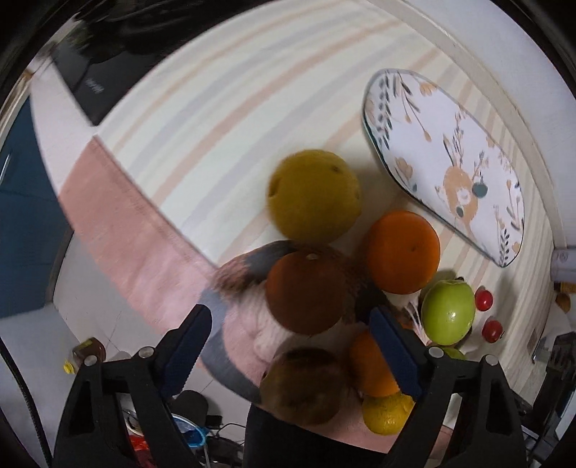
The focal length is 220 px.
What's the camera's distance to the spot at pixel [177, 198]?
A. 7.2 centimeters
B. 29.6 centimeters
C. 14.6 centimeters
C. 14.6 centimeters
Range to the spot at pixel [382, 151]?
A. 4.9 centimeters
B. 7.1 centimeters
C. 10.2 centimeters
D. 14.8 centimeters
D. 14.8 centimeters
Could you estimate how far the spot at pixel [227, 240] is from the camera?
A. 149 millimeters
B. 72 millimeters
A. 149 millimeters
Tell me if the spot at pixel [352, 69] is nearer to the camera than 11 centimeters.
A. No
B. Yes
A. No
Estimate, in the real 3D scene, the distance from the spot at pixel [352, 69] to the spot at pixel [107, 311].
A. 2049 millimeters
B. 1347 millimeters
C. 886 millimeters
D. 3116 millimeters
B. 1347 millimeters
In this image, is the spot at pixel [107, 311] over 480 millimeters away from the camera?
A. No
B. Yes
B. Yes
